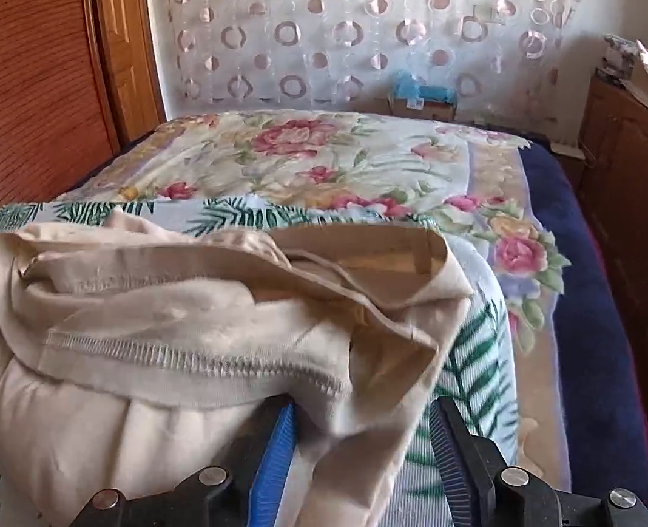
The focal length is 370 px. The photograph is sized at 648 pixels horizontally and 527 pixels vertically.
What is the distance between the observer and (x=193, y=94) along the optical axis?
2.036m

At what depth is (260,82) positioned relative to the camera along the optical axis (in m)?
1.916

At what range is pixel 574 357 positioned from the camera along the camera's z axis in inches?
18.06

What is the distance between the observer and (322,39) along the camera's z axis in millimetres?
1704

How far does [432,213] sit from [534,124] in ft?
4.397

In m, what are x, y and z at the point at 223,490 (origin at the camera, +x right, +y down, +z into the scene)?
(-0.022, 0.047, 0.069)

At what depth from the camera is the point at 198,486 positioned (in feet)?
0.229

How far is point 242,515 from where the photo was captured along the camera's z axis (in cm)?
6.3

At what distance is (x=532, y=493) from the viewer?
0.060 metres

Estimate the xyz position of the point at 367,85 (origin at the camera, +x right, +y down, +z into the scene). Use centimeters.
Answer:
(19.8, -90.9, 180.9)

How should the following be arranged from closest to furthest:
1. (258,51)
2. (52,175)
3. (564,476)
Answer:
(564,476) < (52,175) < (258,51)

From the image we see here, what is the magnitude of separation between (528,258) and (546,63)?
1.418 metres

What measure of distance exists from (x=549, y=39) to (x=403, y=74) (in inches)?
29.81

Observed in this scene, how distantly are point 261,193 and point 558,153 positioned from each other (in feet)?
4.823

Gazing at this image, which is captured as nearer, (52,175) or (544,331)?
(544,331)

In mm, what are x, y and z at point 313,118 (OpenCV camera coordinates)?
(-44, -515, 1300)

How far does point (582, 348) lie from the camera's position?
18.47 inches

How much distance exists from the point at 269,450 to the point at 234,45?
7.109ft

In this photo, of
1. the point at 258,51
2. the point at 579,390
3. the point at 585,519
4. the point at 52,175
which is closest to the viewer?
the point at 585,519

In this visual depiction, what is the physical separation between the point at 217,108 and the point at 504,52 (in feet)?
5.128

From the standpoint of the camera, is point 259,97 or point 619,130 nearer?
point 619,130

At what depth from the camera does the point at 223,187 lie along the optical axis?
931 millimetres
